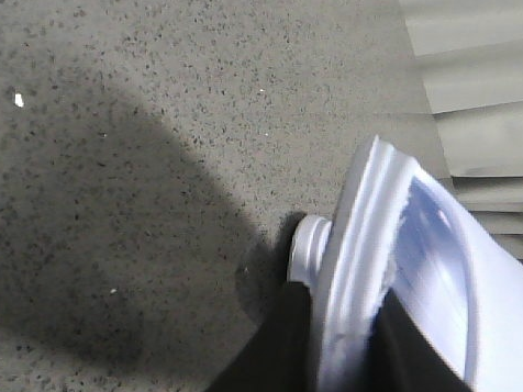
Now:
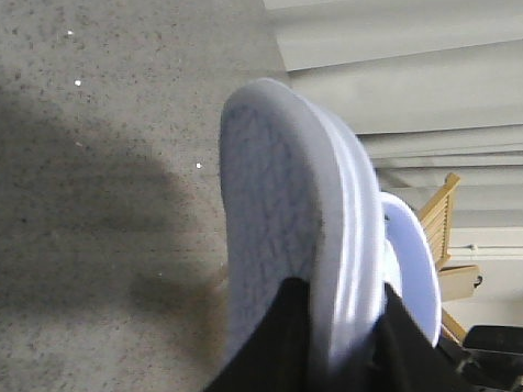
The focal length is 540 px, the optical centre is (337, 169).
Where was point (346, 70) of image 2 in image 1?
[494, 112]
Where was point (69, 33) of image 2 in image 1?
[261, 91]
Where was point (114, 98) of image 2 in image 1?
[293, 146]
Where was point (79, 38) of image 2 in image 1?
[268, 95]
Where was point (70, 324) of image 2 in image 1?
hidden
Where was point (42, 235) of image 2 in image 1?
[236, 271]
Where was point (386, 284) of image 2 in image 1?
moved
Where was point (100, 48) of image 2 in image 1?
[283, 103]
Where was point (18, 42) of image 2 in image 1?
[225, 101]
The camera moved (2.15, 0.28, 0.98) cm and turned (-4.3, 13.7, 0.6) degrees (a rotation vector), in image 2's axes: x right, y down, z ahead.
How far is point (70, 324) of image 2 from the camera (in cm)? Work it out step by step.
Same point in image 1: hidden, so can't triangulate
Depth by eye ≈ 29.2 cm
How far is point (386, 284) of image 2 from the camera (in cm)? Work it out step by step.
Same point in image 1: it moved, so can't triangulate
Depth by eye ≈ 11.1 cm
